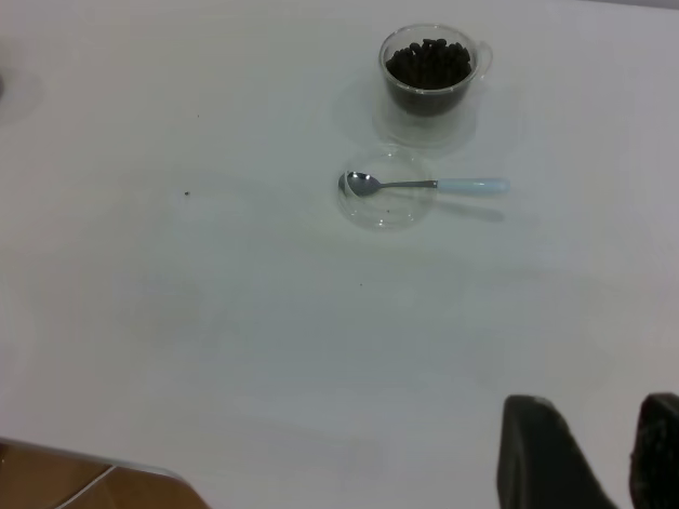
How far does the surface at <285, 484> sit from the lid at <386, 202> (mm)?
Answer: 251 millimeters
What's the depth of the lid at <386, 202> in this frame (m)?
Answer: 0.575 meters
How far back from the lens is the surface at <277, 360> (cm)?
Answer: 50.0 centimeters
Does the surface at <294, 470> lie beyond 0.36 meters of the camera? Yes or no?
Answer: yes
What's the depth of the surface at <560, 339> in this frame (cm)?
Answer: 50.2 centimeters
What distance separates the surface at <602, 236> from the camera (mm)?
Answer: 549 millimeters
